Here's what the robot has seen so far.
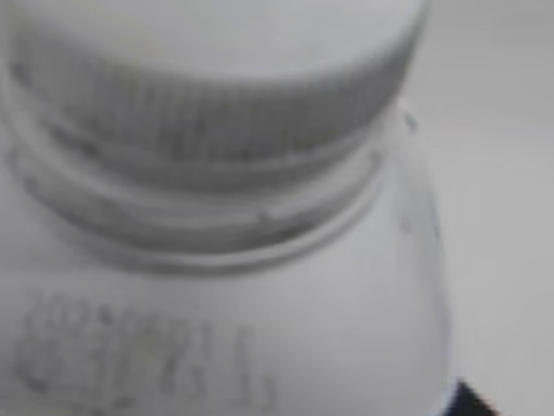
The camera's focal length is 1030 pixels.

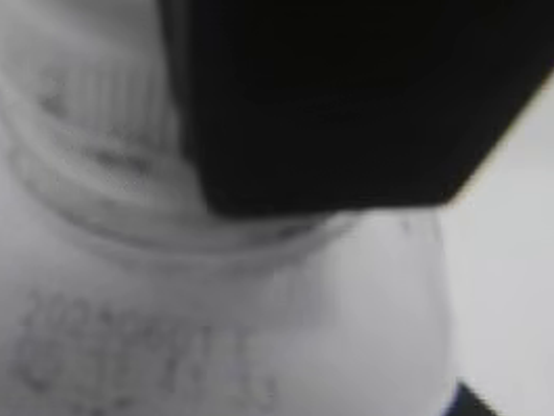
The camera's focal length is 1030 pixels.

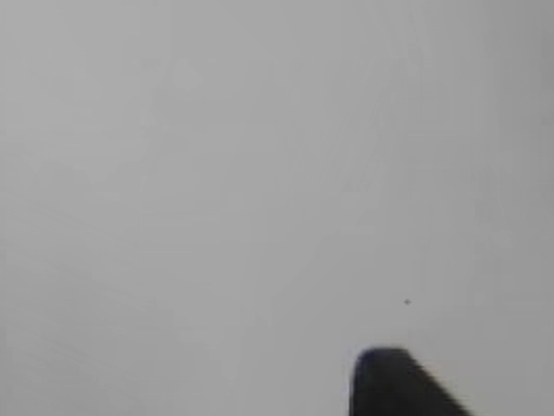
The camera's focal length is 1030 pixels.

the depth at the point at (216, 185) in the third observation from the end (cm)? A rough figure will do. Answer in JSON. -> {"answer_cm": 8}
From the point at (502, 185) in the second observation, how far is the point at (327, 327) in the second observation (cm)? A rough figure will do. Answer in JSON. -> {"answer_cm": 16}
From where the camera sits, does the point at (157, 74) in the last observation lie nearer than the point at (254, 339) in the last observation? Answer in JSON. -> {"answer": false}
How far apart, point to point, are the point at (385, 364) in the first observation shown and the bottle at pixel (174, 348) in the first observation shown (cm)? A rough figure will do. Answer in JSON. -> {"answer_cm": 2}
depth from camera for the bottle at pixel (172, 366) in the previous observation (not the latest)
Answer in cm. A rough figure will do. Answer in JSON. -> {"answer_cm": 9}
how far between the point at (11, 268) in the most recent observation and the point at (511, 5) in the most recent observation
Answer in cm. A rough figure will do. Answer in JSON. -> {"answer_cm": 29}
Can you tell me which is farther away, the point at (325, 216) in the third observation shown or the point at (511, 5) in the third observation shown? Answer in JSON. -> {"answer": "point at (511, 5) in the third observation shown"}
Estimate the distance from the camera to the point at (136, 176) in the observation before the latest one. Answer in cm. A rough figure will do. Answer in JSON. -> {"answer_cm": 8}
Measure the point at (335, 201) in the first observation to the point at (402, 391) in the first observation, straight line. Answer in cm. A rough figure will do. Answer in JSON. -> {"answer_cm": 2}
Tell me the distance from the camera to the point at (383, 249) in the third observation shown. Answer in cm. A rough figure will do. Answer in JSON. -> {"answer_cm": 44}
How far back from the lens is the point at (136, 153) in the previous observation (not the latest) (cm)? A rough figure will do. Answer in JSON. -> {"answer_cm": 8}
